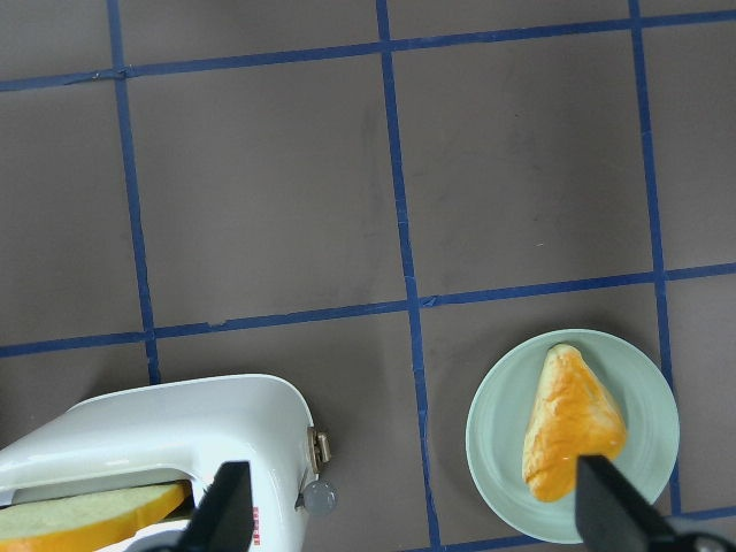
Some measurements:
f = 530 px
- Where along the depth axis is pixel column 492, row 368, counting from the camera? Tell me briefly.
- Around 0.496m.
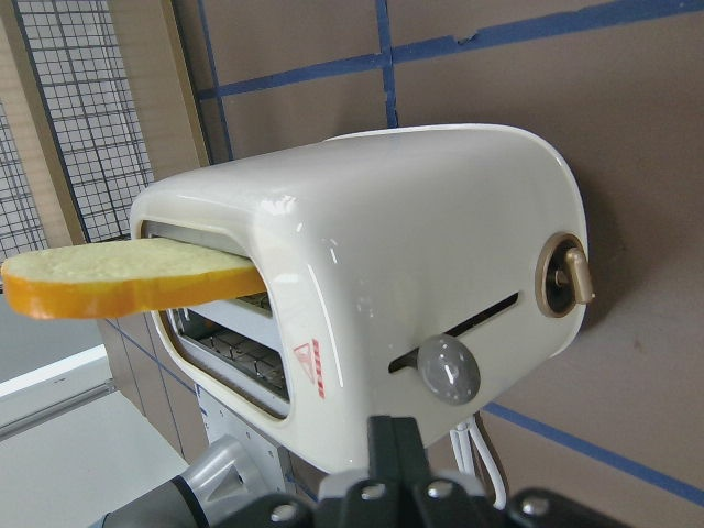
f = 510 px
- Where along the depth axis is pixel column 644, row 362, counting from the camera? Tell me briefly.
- Around 0.264m.
